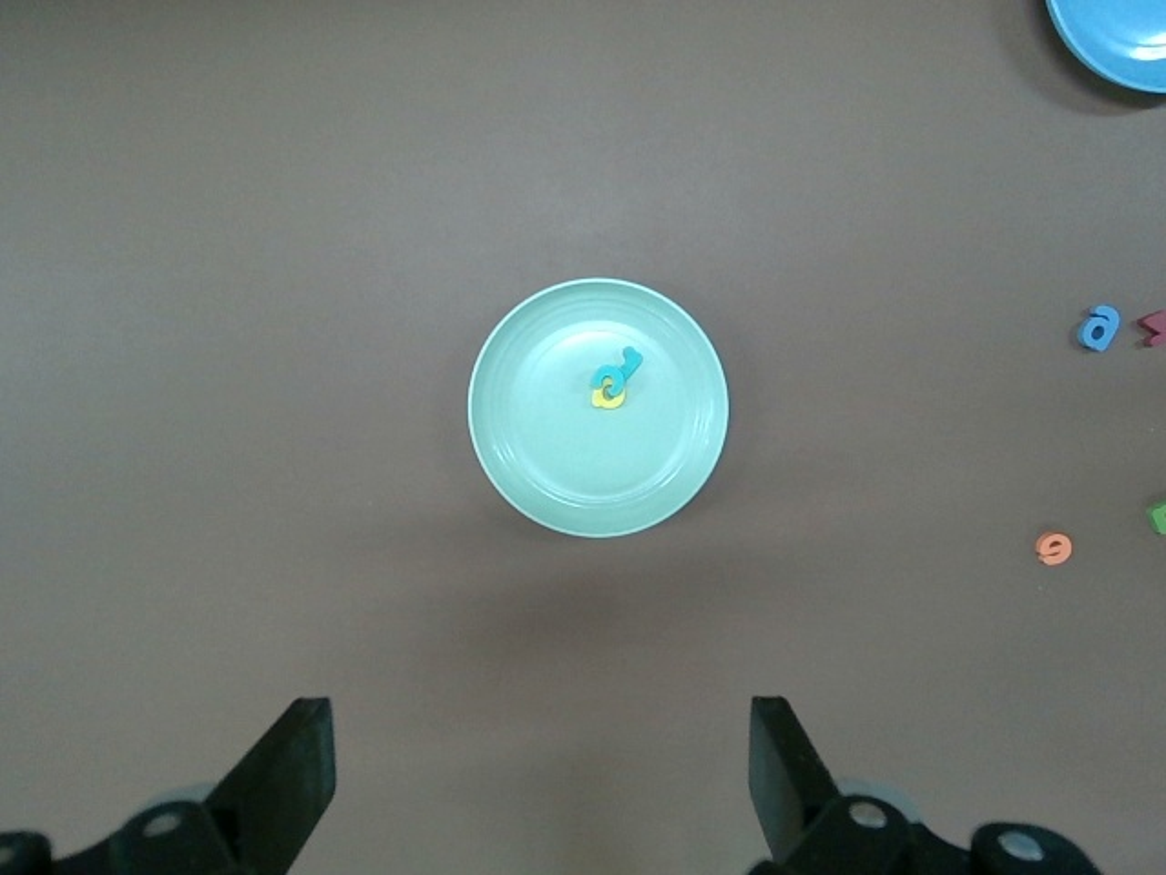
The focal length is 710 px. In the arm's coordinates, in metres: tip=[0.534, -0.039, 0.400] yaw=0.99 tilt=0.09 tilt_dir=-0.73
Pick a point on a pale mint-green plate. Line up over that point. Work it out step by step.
Pale mint-green plate: pixel (593, 473)
Spot straight below the gripper: (582, 435)
Error right in the picture ≈ 0.008 m
Error up in the picture ≈ -0.030 m
Picture right, in the arm's axes = (cos(yaw), sin(yaw)) = (cos(0.99), sin(0.99)) = (0.549, 0.836)
Picture up, in the arm's axes = (-sin(yaw), cos(yaw)) = (-0.836, 0.549)
Move = error right · picture right + error up · picture up = 0.008 · (0.549, 0.836) + (-0.030) · (-0.836, 0.549) = (0.029, -0.010) m
Goal = tip + move = (0.534, -0.039) + (0.029, -0.010) = (0.563, -0.049) m
Length of the move = √(0.029² + (-0.010)²) = 0.031 m
Lined up before the move (within 0.02 m)? 0.031 ≥ 0.02, so no
